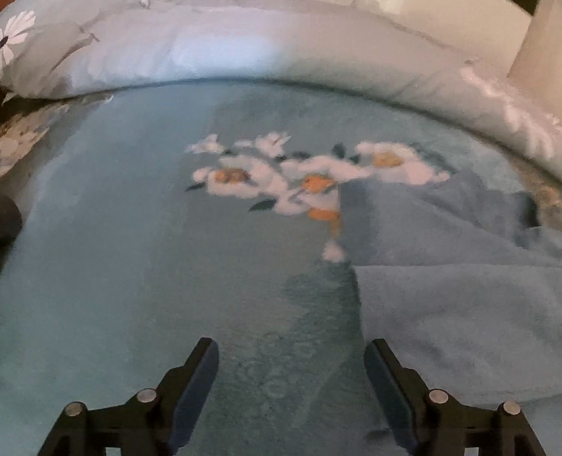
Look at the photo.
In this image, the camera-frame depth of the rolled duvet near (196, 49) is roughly 11.4 in.
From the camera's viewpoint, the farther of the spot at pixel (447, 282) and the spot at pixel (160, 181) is the spot at pixel (160, 181).
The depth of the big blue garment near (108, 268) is 5.7 in.
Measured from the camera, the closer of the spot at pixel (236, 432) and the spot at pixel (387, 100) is the spot at pixel (236, 432).
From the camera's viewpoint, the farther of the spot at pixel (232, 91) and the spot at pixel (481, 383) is the spot at pixel (232, 91).
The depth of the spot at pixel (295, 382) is 4.4 in.
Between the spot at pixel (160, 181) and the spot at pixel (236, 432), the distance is 7.0 in.
